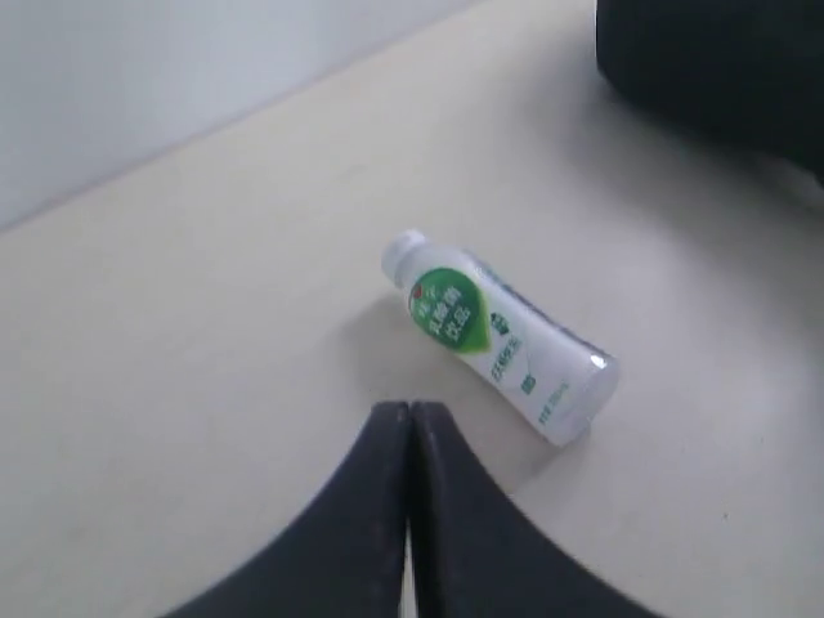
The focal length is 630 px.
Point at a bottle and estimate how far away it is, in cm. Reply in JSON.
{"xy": [496, 335], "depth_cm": 39.0}
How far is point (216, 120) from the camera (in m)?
0.617
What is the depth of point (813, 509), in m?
0.368
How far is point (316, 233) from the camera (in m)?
0.531
